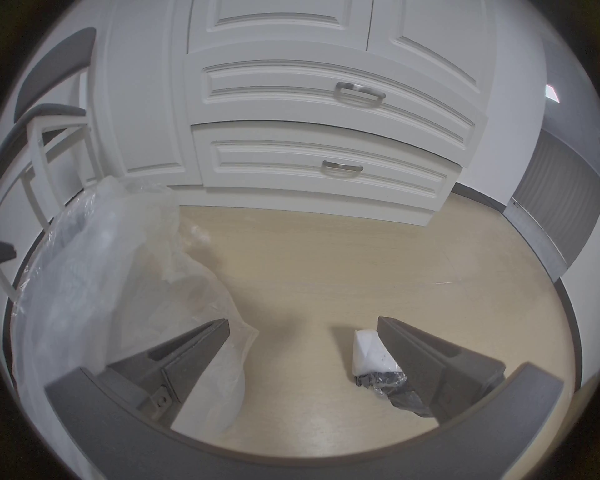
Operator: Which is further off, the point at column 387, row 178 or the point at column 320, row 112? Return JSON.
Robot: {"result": "point at column 387, row 178"}
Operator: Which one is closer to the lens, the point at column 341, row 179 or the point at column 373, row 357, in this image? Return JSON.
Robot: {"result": "point at column 373, row 357"}
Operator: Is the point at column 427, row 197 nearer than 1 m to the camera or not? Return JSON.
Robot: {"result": true}
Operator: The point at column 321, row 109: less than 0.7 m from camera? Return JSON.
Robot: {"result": true}
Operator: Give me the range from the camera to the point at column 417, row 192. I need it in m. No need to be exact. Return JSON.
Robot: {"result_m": 0.42}
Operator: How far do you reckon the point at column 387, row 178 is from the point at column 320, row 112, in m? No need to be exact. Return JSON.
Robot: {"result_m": 0.25}
